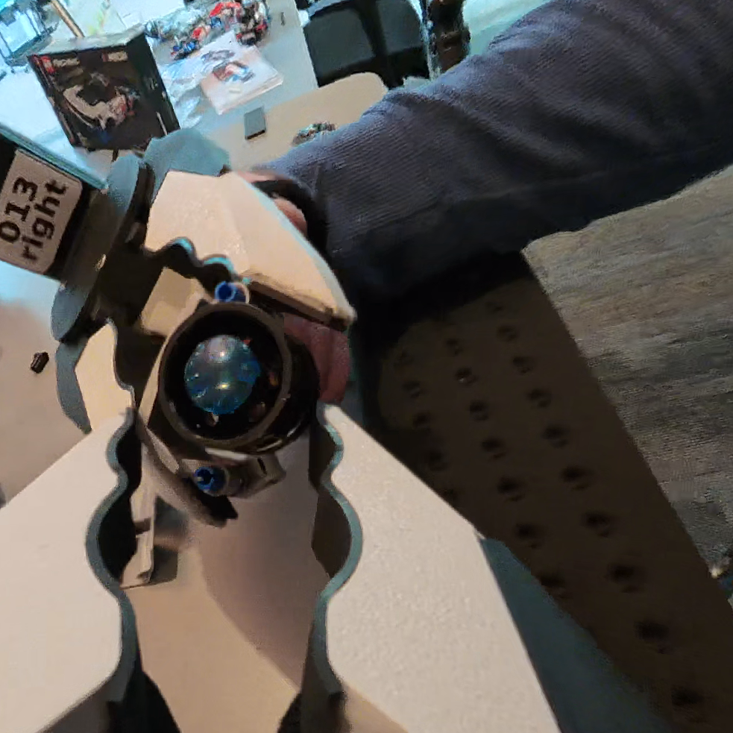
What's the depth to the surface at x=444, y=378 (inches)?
I'd estimate 11.7 inches.

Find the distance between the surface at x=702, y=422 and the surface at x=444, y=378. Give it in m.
Roughly 1.327 meters.

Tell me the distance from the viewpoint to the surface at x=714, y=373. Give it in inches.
The surface at x=714, y=373 sits about 60.9 inches away.

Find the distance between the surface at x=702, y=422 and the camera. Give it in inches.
I'd estimate 57.3 inches.

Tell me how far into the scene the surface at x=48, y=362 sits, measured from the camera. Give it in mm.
About 405 millimeters.

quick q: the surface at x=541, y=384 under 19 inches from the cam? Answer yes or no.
Yes.

